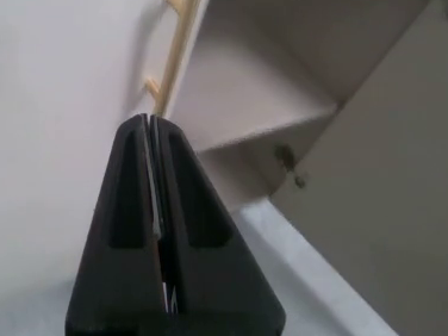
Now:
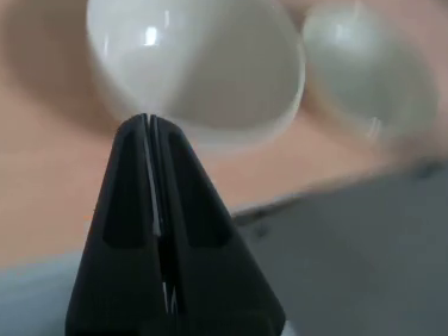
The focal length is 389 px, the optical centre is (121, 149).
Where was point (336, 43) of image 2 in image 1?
out of view
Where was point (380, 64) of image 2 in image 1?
out of view
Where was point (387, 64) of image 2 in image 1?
out of view
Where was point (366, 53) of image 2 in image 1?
out of view
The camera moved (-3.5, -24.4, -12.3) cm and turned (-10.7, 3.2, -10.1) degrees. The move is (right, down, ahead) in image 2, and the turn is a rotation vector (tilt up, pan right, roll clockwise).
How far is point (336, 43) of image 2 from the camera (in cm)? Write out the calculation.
Match in image 1: out of view, so can't triangulate
Estimated depth: about 40.8 cm
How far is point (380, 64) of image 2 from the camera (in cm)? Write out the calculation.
Match in image 1: out of view, so can't triangulate
Estimated depth: about 41.5 cm
